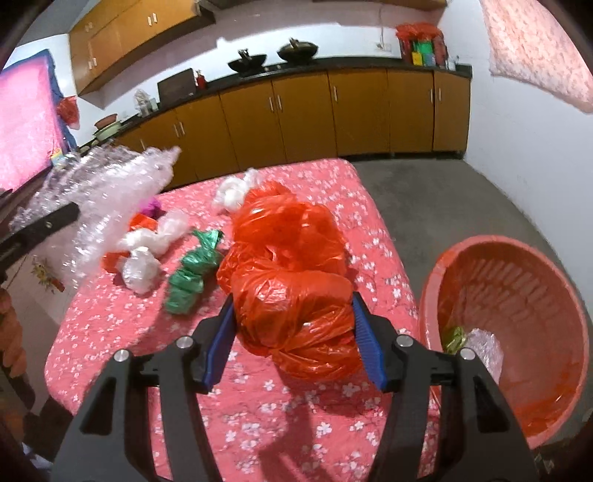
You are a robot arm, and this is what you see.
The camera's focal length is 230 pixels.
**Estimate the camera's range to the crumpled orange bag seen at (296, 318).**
The camera is separated from the crumpled orange bag seen at (296, 318) by 9.8 cm.

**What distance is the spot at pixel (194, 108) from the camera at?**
The distance between the lens and the spot at pixel (194, 108) is 132.6 cm.

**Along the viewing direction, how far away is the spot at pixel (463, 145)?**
The spot at pixel (463, 145) has a depth from the camera of 138.6 cm.

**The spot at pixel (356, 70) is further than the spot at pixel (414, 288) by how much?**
How much farther the spot at pixel (356, 70) is than the spot at pixel (414, 288) from the camera: 39.0 cm.

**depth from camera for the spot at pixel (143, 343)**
From where the picture was taken, the spot at pixel (143, 343) is about 19.5 cm away.

